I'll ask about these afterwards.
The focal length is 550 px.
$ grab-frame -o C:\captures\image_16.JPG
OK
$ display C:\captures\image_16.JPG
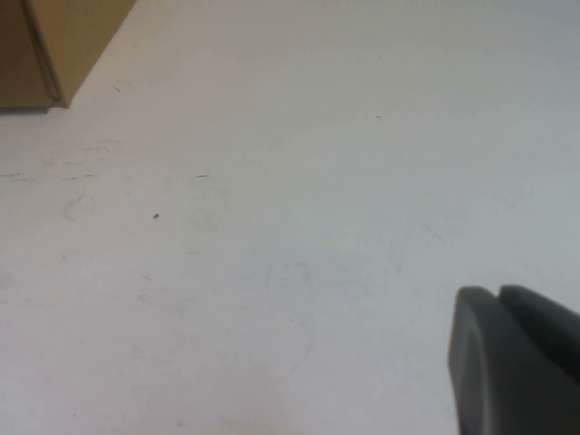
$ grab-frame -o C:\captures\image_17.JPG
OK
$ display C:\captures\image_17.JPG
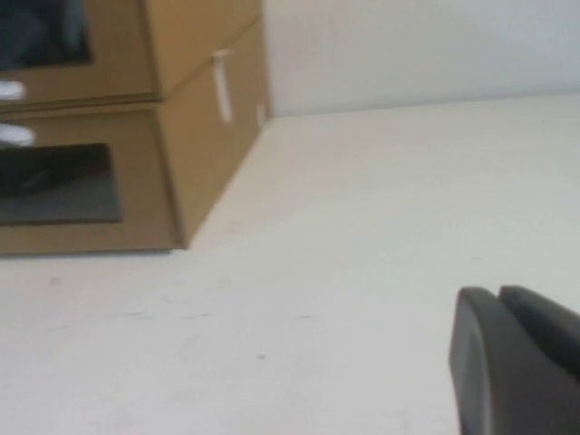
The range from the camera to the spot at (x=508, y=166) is 56.8 centimetres.
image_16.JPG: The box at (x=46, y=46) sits 39.7 centimetres from the camera.
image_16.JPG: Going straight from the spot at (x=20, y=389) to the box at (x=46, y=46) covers 25.9 centimetres.
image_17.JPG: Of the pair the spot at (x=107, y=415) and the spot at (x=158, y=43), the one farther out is the spot at (x=158, y=43).
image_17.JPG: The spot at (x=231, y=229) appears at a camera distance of 51.1 centimetres.
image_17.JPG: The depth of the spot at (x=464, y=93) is 75.4 centimetres.
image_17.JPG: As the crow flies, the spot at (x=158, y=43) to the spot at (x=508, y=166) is 36.6 centimetres.
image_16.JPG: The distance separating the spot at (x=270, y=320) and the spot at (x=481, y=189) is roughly 16.3 centimetres.
